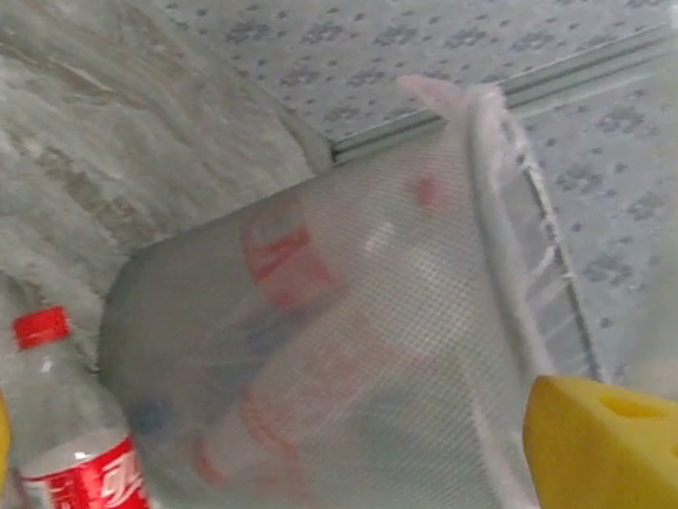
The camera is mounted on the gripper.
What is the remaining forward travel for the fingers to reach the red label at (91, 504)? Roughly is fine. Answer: 6 inches.
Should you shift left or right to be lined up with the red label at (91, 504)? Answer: Left.
